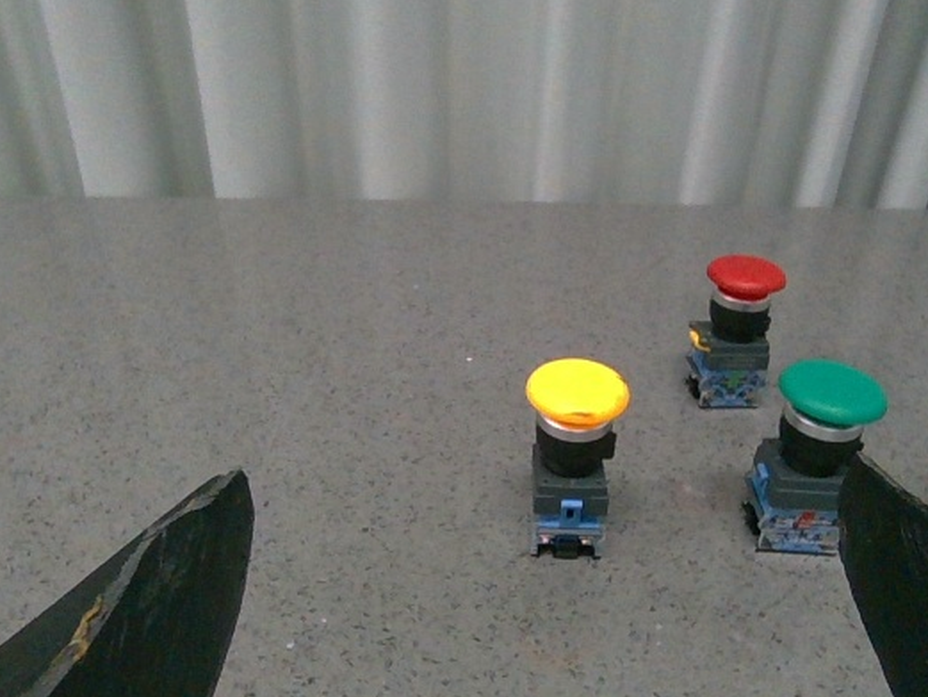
L/R offset to the green button at pixel (818, 453) from the tips in mm?
Answer:
Right: 125 millimeters.
How far ahead of the fingertips, along the gripper's axis, is the green button at pixel (818, 453) in mm?
Answer:
135 millimeters.
How far forward of the tool tip is the yellow button at pixel (577, 457), along the tool axis in mm?
Answer:
132 millimeters.
Which side would I find the yellow button at pixel (577, 457) on relative to my fingers, left or right?
Answer:
Right.
